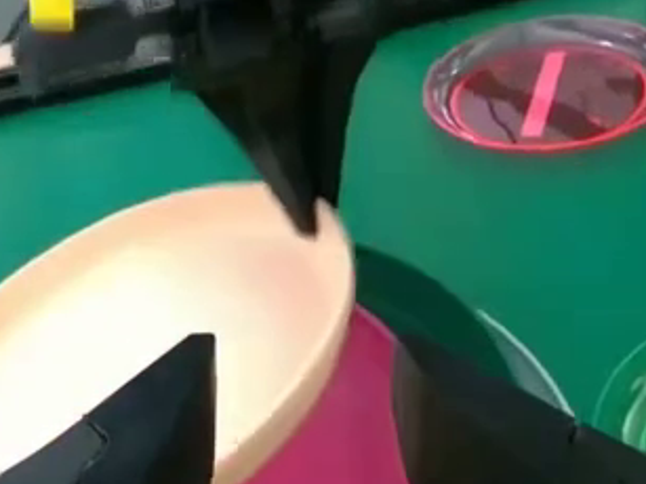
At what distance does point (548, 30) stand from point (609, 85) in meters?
0.083

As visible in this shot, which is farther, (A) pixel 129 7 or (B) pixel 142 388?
(A) pixel 129 7

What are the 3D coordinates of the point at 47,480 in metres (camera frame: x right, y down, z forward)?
(-0.025, 0.022, 0.059)

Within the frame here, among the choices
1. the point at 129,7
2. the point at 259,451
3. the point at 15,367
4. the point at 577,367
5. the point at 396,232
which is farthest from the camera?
the point at 396,232

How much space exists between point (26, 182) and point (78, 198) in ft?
0.225

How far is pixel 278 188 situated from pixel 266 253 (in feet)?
0.092

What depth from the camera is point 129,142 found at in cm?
54.8

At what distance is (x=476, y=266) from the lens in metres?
0.377

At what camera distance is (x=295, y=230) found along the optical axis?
271 mm

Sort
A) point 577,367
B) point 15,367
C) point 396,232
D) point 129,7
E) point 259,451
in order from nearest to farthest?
point 259,451
point 129,7
point 15,367
point 577,367
point 396,232

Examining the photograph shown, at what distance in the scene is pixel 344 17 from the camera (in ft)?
0.749

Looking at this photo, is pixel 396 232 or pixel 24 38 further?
pixel 396 232

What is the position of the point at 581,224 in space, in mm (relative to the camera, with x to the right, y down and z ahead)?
(138, -9, 385)

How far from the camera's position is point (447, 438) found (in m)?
0.089

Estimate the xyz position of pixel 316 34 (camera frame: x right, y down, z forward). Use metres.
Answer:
(-0.003, -0.073, 0.243)

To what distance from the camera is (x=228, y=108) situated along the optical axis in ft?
0.833

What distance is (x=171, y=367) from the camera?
0.089 metres

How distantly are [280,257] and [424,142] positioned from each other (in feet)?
0.755

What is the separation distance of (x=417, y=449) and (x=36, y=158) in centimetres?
54.0

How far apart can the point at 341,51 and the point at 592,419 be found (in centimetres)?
18.4

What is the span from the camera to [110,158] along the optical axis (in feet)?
1.755

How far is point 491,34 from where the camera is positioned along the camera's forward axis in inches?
21.17

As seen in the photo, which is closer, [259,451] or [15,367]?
[259,451]
